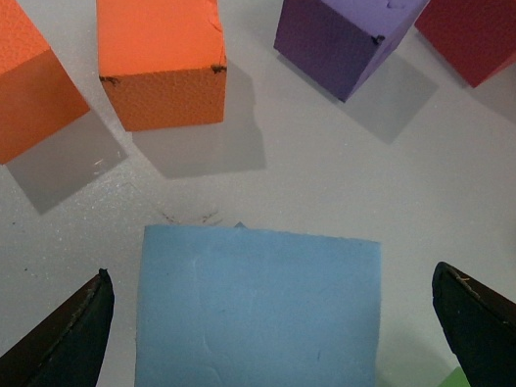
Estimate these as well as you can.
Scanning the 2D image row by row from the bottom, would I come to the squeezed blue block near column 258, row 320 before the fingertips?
Yes.
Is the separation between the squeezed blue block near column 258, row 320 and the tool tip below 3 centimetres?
Yes.
